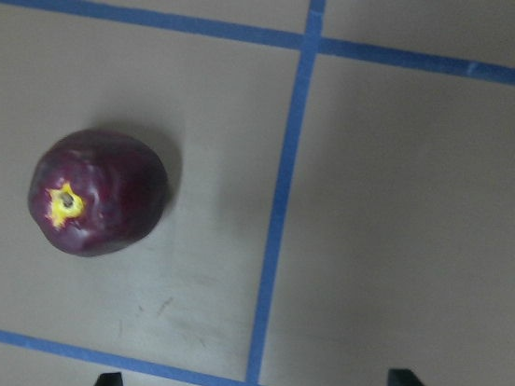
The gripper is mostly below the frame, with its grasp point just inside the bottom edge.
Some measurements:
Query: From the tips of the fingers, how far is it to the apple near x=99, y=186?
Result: 126 mm.
